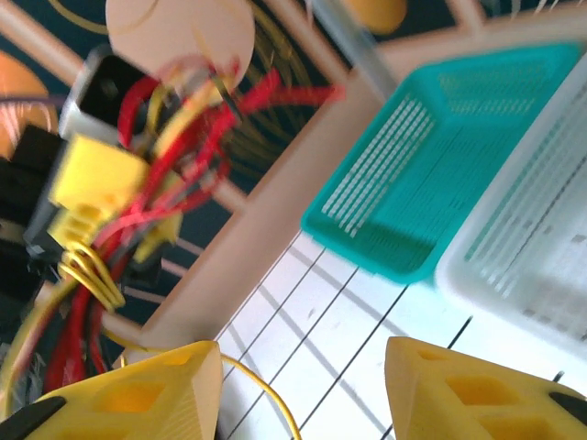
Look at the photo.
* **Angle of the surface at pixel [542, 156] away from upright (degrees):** 13
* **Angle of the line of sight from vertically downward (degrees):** 59
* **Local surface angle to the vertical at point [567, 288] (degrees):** 89
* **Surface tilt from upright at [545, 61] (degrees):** 12
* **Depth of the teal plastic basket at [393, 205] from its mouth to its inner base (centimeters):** 10
